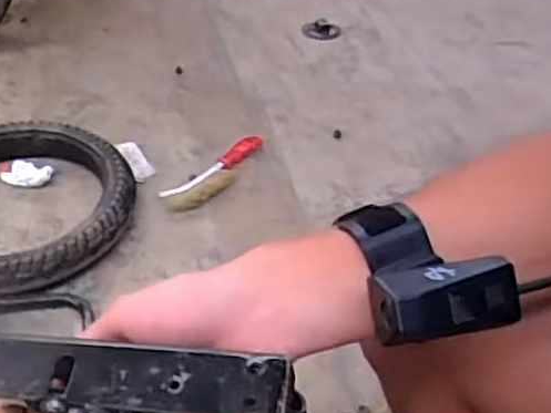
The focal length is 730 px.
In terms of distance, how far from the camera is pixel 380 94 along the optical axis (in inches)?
57.16

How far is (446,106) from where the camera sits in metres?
1.446

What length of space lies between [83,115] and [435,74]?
712 mm

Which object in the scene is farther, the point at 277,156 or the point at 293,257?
the point at 277,156

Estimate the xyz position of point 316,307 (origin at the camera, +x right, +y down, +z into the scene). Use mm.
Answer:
(20, 50, 368)

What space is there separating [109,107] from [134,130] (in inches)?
3.14

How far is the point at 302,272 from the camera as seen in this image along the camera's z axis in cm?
37.3

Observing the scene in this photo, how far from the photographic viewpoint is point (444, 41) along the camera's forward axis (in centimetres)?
160.5

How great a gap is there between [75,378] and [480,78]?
1.340 metres

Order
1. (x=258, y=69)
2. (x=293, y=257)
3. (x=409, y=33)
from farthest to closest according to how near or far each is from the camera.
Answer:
(x=409, y=33) → (x=258, y=69) → (x=293, y=257)

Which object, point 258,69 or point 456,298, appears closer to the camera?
point 456,298

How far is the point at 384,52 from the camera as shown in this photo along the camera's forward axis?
1562 millimetres

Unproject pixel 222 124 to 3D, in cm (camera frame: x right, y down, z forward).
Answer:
(-9.7, -14.9, 132.8)

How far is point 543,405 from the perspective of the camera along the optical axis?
1.536 feet

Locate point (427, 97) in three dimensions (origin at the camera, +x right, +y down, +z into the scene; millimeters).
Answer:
(295, -213, 1458)

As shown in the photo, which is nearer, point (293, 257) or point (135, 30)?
point (293, 257)

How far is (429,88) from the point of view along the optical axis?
1484 mm

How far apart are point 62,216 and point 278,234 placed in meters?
0.334

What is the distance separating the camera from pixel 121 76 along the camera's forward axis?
1.418m

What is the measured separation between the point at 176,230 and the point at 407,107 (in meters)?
0.560

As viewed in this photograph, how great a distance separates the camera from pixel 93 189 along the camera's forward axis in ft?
3.920

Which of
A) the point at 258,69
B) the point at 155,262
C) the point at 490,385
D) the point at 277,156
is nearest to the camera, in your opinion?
the point at 490,385

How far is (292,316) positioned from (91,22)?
1.359 metres
